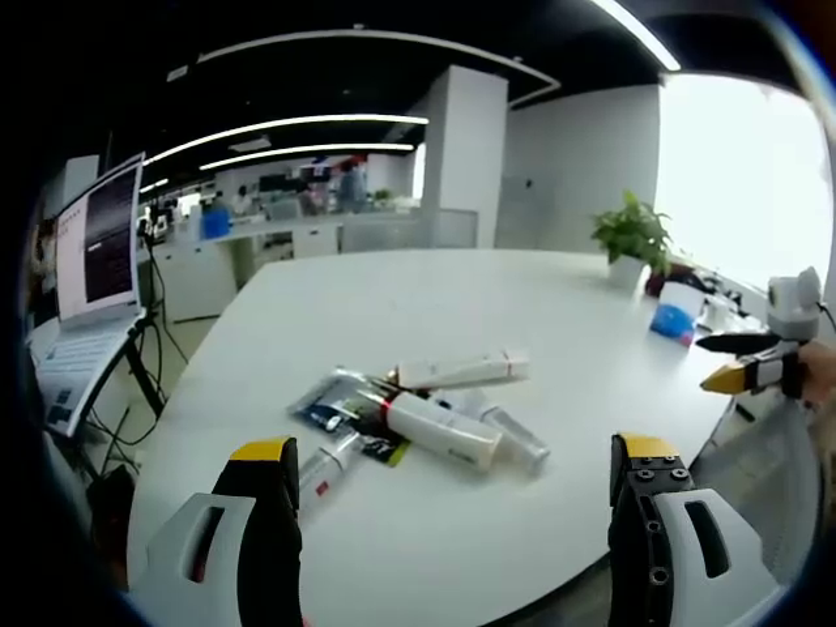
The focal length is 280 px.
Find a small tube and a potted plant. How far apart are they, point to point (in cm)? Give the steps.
Small tube: pixel (503, 365), depth ≈ 38.6 cm
Potted plant: pixel (634, 238), depth ≈ 78.2 cm
Difference across the image ≈ 68.5 cm
Depth difference = 78.2 - 38.6 = 39.6 cm
Distance = sqrt(difference across the image^2 + depth difference^2) = sqrt(68.5^2 + 39.6^2) = 79.1 cm
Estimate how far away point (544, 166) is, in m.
2.696
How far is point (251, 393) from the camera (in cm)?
31.3
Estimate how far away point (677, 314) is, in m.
0.520
